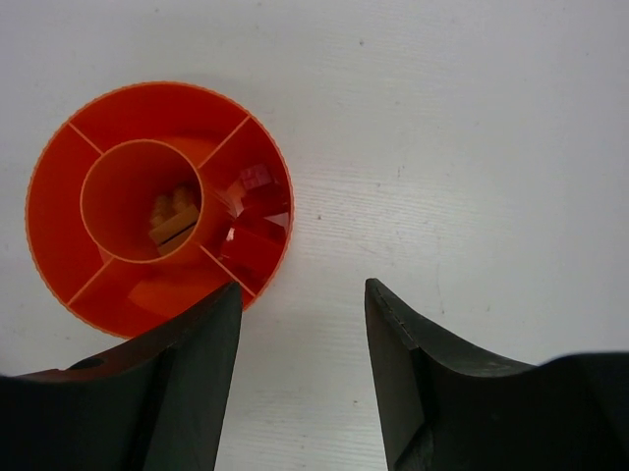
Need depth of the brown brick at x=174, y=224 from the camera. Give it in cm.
Roughly 22 cm.
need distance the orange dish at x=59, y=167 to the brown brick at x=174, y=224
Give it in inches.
I get 3 in.
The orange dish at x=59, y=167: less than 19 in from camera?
Yep
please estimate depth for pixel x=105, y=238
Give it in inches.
Its depth is about 8 in.
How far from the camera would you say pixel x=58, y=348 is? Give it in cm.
30 cm, roughly.
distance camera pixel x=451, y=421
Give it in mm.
It's roughly 57 mm from the lens.
